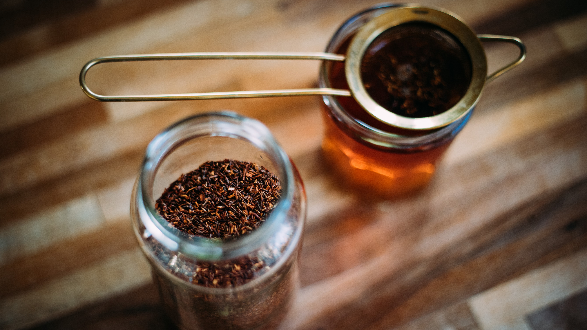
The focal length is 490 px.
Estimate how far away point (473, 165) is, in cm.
31.0
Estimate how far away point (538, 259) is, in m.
0.297
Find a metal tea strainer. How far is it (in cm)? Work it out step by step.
Location: (354, 64)
Edges: (83, 81), (523, 53)
Apparent size = sqrt((523 - 83)**2 + (81 - 53)**2) = 441 px
Actual size ~ 22.6 cm
Depth = focal length * actual size / apparent size = 490 * 22.6 / 441 = 25.1 cm
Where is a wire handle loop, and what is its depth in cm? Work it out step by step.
Location: (210, 56)
Edges: (79, 77), (349, 91)
Apparent size = sqrt((349 - 79)**2 + (91 - 77)**2) = 270 px
Actual size ~ 12.3 cm
Depth = focal length * actual size / apparent size = 490 * 12.3 / 270 = 22.3 cm
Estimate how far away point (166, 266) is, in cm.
21.6
